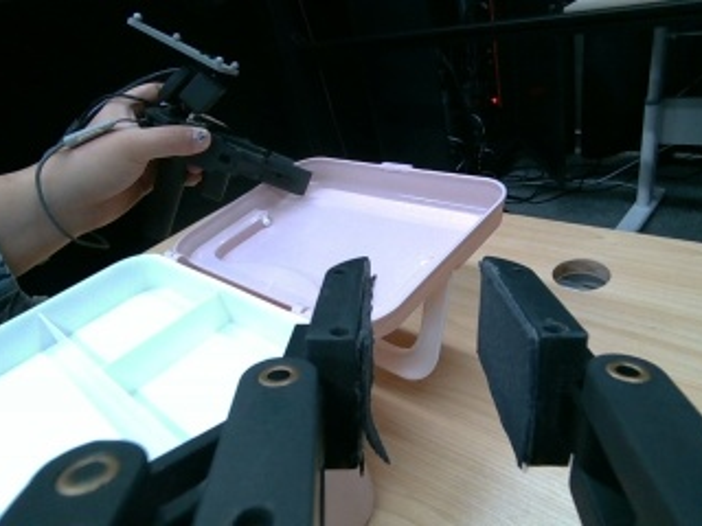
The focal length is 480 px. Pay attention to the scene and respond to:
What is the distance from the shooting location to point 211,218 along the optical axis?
1.293 feet

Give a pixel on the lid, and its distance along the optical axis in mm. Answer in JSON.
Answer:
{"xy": [363, 224], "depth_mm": 375}

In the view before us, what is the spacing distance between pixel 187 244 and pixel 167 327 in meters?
0.117

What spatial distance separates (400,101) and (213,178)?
4.359 ft

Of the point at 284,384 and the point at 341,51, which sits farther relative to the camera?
the point at 341,51

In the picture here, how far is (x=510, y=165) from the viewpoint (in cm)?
213.8

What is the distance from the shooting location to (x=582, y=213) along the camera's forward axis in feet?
5.618

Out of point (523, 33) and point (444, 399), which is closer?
point (444, 399)

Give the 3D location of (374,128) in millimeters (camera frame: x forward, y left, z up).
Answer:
(1744, -87, 494)

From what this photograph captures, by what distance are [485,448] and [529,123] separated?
188.4 cm

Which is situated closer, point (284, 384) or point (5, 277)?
point (284, 384)

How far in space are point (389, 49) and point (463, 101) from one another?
720 mm

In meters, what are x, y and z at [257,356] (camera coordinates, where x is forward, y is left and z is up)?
(0.264, 0.050, -0.051)

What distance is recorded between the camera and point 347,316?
0.078 meters

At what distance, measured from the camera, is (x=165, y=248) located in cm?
69.8

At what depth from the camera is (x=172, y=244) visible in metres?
0.708

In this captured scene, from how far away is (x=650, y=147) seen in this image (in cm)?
147.9

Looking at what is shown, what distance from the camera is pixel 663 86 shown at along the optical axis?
4.500 ft
